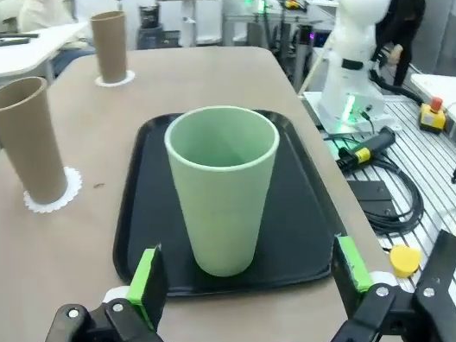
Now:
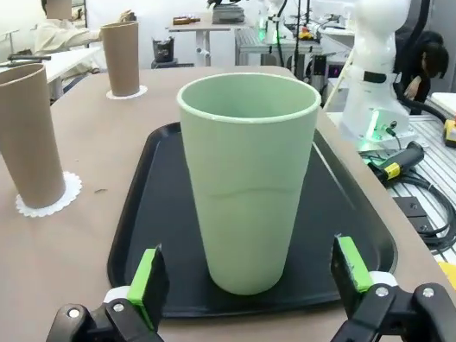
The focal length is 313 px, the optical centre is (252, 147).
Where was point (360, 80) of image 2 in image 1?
[338, 67]
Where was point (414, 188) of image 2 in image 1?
[384, 172]
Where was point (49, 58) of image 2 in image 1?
[37, 35]
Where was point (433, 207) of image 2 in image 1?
[399, 191]
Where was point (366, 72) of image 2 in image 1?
[344, 60]
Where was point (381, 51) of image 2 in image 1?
[360, 39]
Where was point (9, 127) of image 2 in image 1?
[18, 140]
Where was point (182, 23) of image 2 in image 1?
out of view
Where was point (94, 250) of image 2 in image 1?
[99, 241]
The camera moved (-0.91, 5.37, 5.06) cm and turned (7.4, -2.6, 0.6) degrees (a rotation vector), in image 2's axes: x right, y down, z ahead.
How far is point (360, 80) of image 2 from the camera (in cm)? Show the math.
Same point in image 1: (338, 67)
Lens distortion: too large to triangulate
Estimated depth ~ 73.5 cm
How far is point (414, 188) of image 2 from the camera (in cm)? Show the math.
Same point in image 1: (384, 172)
Lens distortion: too large to triangulate
Estimated depth ~ 61.7 cm
